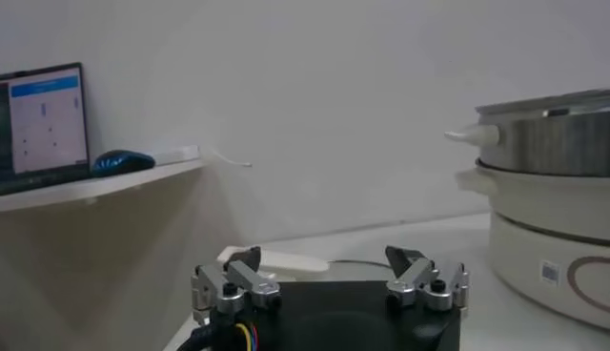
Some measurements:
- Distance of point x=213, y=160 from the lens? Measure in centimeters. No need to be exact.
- 70 centimeters
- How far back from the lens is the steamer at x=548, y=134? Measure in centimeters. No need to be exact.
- 29 centimeters
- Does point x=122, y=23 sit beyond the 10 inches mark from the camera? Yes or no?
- yes
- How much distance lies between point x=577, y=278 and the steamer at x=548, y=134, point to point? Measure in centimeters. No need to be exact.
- 14 centimeters
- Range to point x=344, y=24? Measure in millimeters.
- 639 millimeters
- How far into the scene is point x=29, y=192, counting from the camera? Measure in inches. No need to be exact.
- 16 inches
